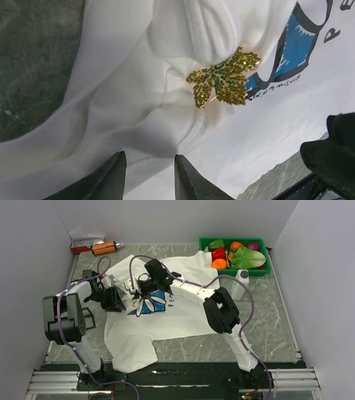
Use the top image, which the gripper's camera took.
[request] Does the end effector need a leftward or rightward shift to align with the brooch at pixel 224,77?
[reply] right
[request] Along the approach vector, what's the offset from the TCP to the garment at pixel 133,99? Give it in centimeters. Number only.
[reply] 2.8
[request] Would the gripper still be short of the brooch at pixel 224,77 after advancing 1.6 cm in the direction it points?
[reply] yes
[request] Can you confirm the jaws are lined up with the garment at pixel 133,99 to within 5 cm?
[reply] yes
